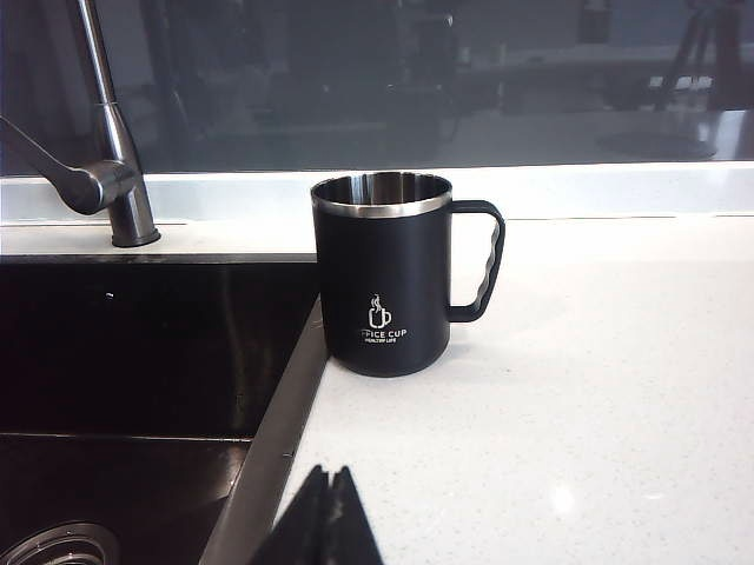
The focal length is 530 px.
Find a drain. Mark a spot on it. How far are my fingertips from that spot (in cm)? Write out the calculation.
Where the fingertips would meet: pixel (333, 489), depth: about 9.6 cm
Drain: pixel (59, 546), depth: about 46.3 cm
Ahead = object depth - fingertip depth = 46.3 - 9.6 = 36.7 cm
Right of the fingertips: about -27.1 cm
Down from the fingertips: about 19.3 cm
Total distance = sqrt(ahead^2 + right^2 + down^2) = sqrt(36.7^2 + (-27.1)^2 + 19.3^2) = 49.5 cm
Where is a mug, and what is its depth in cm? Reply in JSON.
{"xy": [383, 273], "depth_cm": 29.6}
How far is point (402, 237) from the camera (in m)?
0.289
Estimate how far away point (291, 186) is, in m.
0.604
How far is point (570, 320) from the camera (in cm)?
38.5
